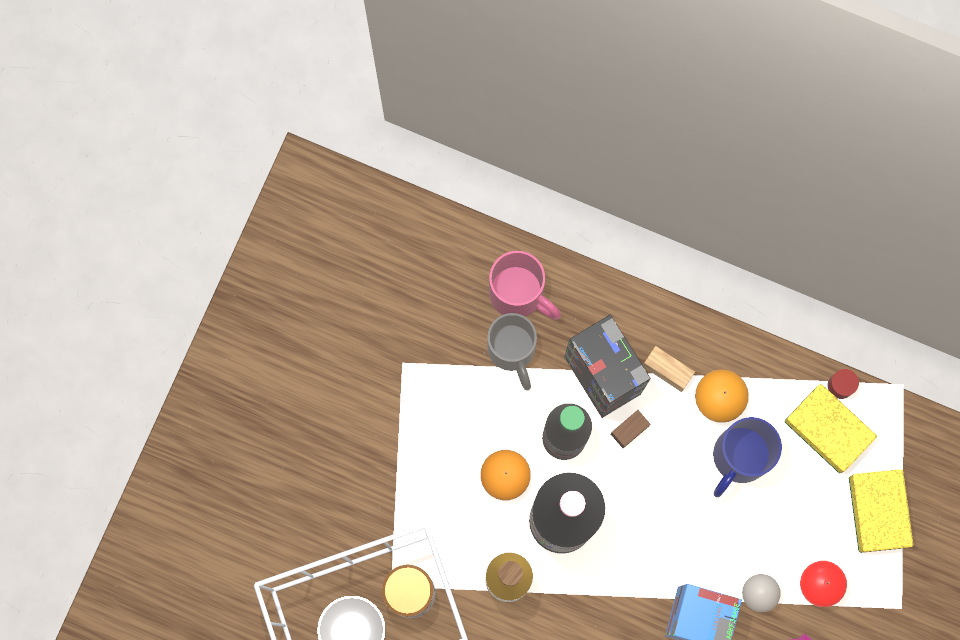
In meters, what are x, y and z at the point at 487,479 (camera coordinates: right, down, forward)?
(0.010, 0.212, 2.593)

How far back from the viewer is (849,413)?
262.7 cm

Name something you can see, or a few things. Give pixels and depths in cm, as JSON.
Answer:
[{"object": "ball", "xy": [761, 593], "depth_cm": 257.0}, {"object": "mug", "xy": [512, 344], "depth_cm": 267.2}]

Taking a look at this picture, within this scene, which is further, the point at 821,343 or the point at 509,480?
the point at 821,343

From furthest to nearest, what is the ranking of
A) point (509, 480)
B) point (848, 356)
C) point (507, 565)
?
point (848, 356) → point (509, 480) → point (507, 565)

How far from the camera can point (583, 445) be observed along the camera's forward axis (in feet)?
8.320

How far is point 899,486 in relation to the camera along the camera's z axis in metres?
2.609

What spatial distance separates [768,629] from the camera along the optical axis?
2.612m

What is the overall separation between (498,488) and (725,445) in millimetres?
319

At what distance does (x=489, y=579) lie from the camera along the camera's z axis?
2475 mm

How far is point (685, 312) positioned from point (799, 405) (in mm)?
201

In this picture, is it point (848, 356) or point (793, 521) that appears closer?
point (793, 521)

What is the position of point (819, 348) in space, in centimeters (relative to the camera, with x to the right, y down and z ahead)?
(61.2, 5.1, 351.8)

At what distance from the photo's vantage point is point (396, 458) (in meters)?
2.650

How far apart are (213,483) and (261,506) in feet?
0.238

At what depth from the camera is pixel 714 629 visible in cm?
249.2

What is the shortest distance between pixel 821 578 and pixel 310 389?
2.395 feet

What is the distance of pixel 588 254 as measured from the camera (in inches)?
139.62
